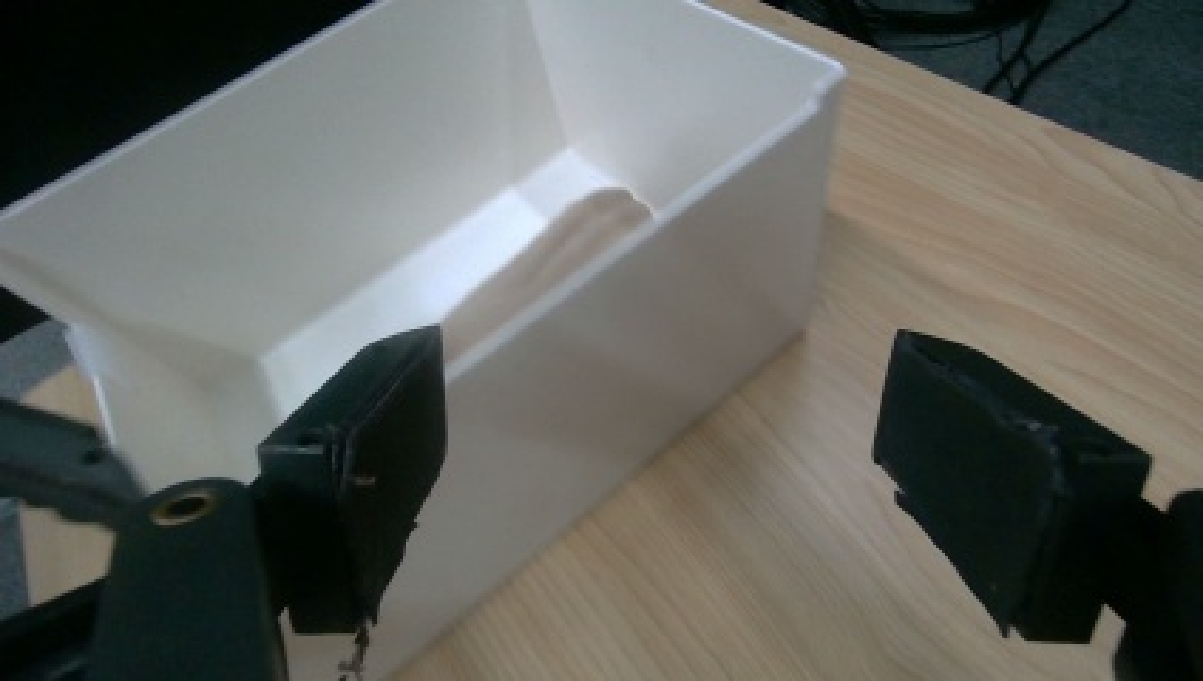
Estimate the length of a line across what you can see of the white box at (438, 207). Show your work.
Actual size ≈ 25.1 cm
Edges: (305, 46), (645, 457)
Size in the image = √((645 - 305)² + (457 - 46)²) = 533 px
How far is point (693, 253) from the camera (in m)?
0.20
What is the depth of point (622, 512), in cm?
28.2
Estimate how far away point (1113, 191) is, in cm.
32.5
